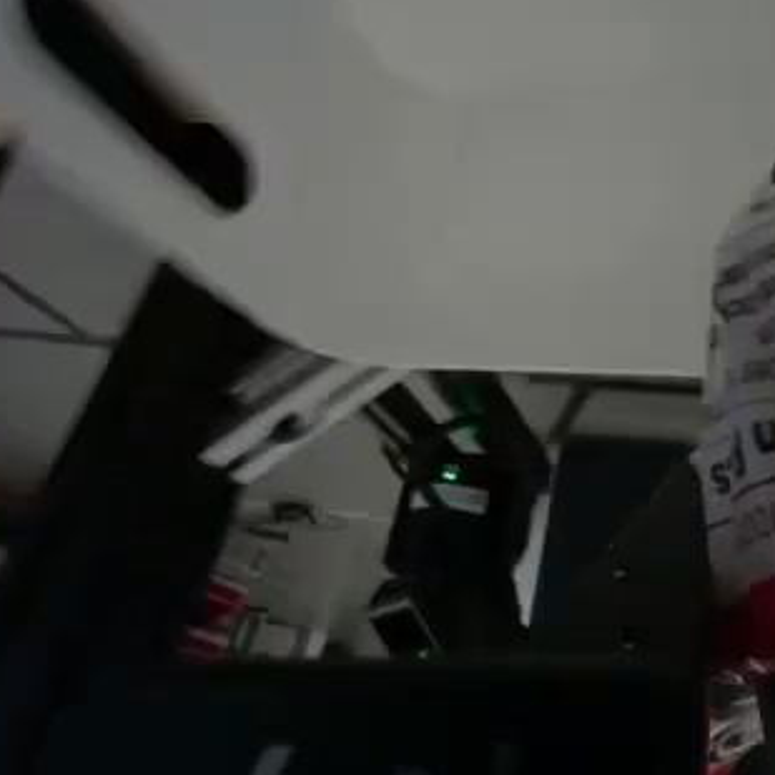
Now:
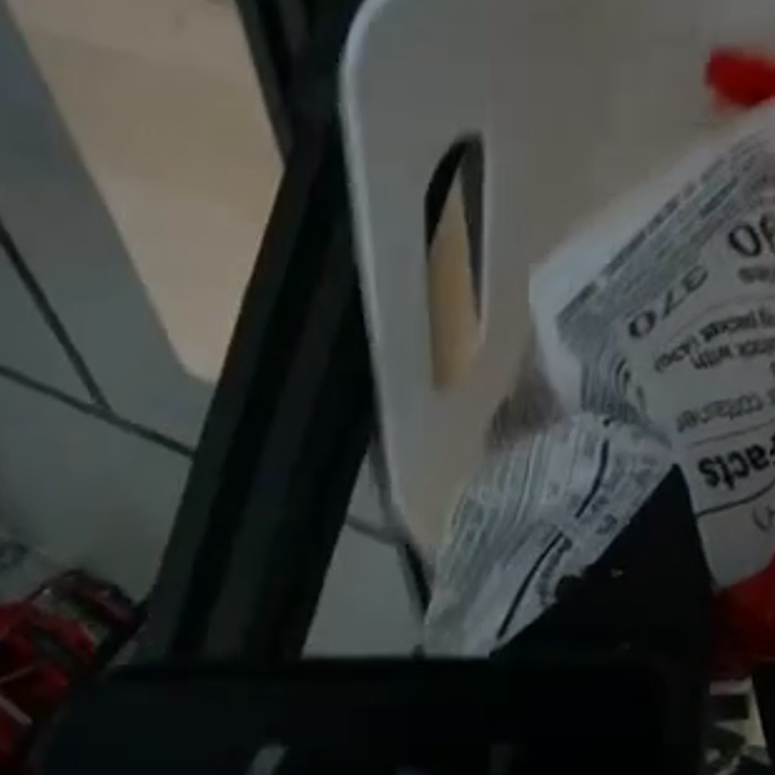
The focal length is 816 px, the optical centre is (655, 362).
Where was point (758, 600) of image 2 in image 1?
on the gripper
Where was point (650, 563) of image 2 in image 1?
on the gripper
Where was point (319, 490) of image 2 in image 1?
moved
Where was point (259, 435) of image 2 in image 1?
moved
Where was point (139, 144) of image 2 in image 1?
out of view
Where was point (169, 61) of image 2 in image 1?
out of view
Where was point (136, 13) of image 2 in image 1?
out of view
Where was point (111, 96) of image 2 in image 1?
out of view
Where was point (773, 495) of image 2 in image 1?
on the gripper
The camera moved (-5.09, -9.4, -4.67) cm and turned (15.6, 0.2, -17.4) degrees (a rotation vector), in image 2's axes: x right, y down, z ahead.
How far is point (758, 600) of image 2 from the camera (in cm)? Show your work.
Match in image 1: it moves with the camera, so can't triangulate
Estimated depth ≈ 8.3 cm
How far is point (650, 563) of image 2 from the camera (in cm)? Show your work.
Match in image 1: it moves with the camera, so can't triangulate
Estimated depth ≈ 7.4 cm
